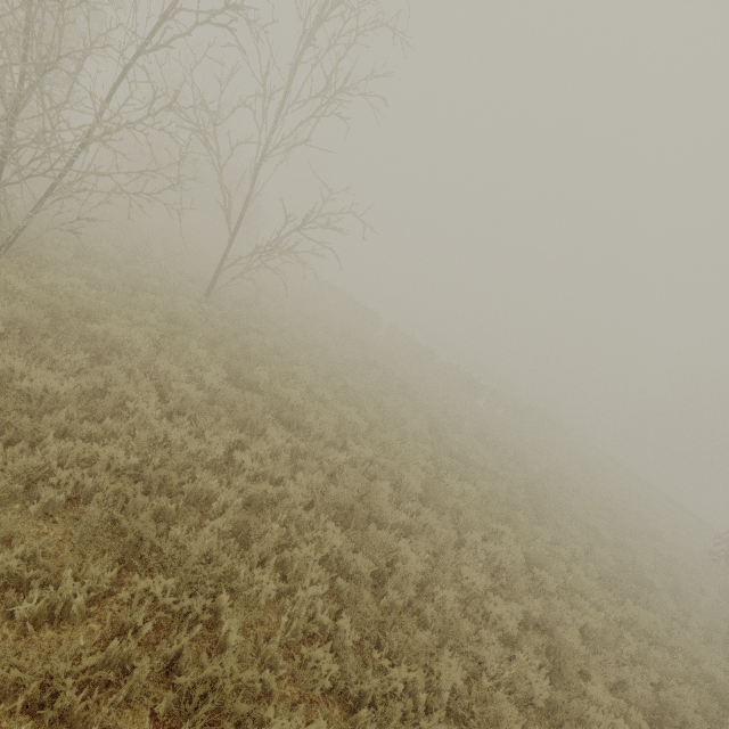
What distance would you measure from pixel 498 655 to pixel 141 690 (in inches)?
195

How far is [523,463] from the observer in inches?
687

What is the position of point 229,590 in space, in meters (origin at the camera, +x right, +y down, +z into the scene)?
(-1.68, 2.82, 4.55)

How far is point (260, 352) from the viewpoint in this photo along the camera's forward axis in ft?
34.4

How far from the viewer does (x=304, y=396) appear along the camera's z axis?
10773mm

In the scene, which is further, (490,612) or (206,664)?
(490,612)

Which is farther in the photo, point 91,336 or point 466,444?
point 466,444

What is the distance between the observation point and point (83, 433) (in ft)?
17.4

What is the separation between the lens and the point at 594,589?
888 centimetres

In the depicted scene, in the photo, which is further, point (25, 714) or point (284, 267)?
point (284, 267)

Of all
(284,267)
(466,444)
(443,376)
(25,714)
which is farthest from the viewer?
(284,267)

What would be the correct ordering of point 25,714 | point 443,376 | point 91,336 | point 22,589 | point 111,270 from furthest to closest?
point 443,376, point 111,270, point 91,336, point 22,589, point 25,714

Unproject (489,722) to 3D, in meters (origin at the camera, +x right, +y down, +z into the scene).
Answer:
(1.55, 4.45, 4.53)

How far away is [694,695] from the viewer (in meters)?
7.06

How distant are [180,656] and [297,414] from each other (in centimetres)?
593

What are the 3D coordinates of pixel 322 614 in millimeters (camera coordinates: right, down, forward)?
(-537, 3231, 4711)

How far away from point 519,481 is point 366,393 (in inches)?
260

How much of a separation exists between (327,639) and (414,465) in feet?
17.2

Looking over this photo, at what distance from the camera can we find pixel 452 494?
973cm

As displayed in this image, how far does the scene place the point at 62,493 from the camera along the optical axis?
14.2 feet

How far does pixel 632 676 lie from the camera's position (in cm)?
683

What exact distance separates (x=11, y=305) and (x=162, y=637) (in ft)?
19.8
